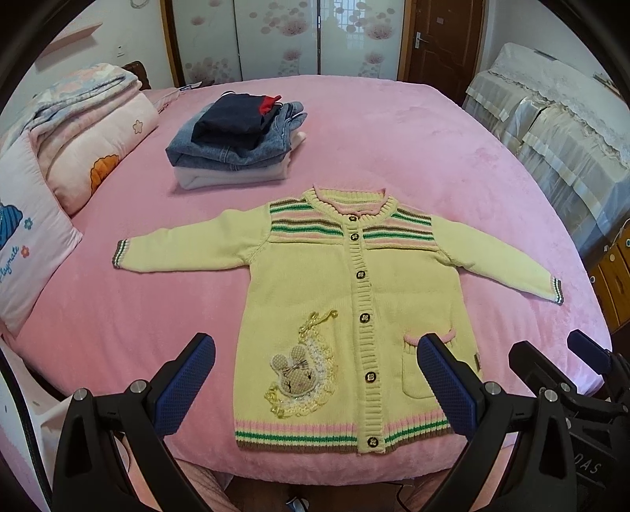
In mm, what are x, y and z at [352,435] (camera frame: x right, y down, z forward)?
(42, 181, 214)

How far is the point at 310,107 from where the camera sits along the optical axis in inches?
29.61

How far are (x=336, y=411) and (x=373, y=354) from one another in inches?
3.01

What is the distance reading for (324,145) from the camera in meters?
0.565

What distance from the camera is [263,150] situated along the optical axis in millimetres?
404

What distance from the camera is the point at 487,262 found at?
33.3 centimetres

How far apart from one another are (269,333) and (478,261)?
34.0 cm

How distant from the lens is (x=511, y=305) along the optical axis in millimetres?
295

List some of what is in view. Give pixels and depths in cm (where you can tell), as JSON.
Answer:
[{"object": "folded quilt", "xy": [73, 98]}, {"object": "pink bed", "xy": [433, 138], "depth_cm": 60.8}, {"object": "pale yellow knitted cardigan", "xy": [347, 299], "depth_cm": 30.8}]

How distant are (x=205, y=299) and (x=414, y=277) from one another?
29.6 centimetres

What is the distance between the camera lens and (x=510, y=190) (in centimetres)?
46.2

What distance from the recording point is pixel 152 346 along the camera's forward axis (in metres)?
0.269

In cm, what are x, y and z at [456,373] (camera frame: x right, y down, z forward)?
(5.3, 4.0, 7.3)

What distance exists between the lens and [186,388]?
7.6cm

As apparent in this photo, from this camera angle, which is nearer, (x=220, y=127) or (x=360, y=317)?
(x=360, y=317)

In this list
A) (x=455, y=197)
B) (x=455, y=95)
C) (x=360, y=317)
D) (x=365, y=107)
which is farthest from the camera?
(x=455, y=95)

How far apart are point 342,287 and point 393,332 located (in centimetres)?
9.0

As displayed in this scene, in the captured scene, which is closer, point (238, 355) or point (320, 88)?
point (238, 355)
